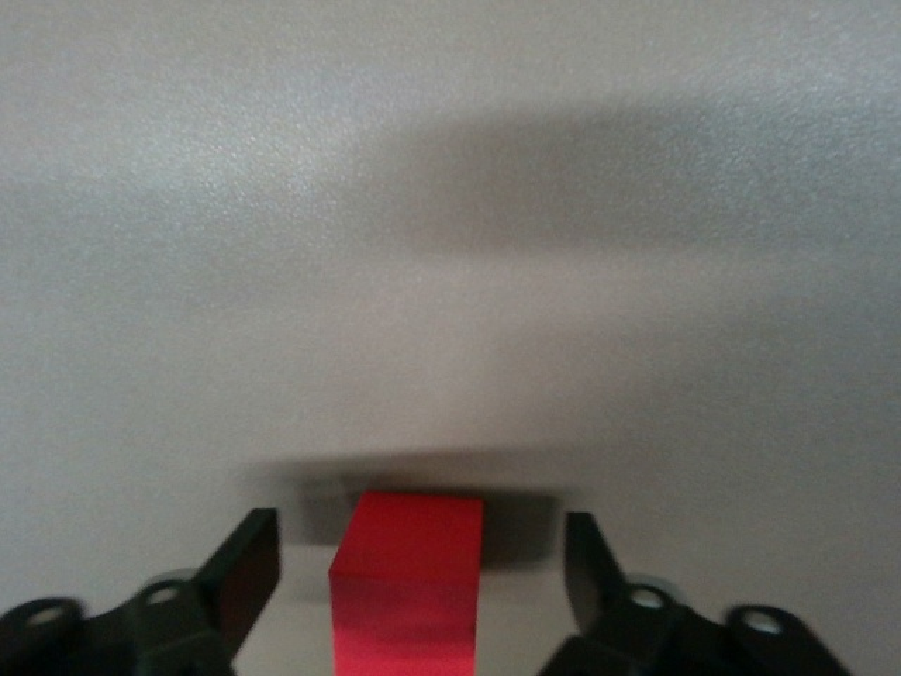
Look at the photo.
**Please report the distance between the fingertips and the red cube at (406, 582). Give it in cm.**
5.0 centimeters

